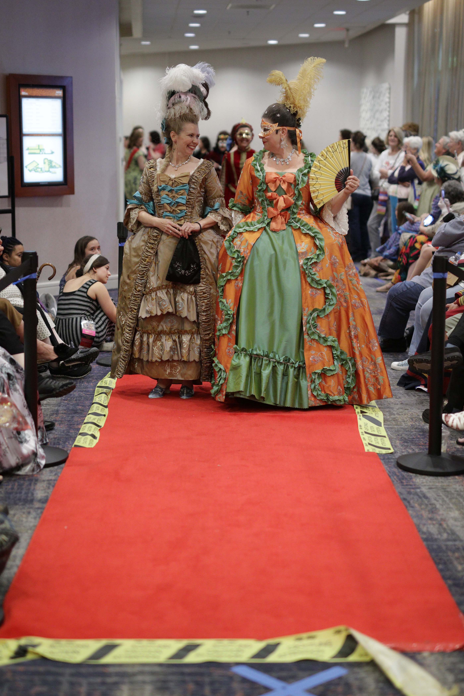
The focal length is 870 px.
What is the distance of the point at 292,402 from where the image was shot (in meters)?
4.44

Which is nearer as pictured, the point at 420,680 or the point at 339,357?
the point at 420,680

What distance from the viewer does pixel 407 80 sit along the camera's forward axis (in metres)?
13.1

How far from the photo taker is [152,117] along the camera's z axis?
17876 mm

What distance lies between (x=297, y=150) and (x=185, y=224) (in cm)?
70

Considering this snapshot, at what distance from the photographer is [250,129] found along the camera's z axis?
7.65 meters

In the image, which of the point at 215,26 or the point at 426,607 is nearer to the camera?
the point at 426,607

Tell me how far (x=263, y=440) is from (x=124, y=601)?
1.60 m

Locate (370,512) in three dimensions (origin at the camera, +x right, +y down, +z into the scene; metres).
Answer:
(0.50, 0.60, 3.17)

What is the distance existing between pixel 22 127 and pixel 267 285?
4297mm

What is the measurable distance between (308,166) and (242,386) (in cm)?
117

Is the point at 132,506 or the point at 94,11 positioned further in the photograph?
the point at 94,11

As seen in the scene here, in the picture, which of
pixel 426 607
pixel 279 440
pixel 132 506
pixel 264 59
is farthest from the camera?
pixel 264 59

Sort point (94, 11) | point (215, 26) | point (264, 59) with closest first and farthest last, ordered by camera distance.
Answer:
point (94, 11), point (215, 26), point (264, 59)

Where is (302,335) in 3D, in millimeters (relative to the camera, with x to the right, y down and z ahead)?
(352, -61, 4366)

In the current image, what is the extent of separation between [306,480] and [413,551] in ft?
2.39

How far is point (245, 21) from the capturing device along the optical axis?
41.3ft

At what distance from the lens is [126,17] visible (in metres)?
11.4

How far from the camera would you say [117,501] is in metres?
3.26

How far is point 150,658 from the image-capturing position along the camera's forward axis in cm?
219

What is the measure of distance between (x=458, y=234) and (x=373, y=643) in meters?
4.08

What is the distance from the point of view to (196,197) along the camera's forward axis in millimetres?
4556

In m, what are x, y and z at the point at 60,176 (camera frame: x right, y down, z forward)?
(-1.60, -1.60, 8.16)
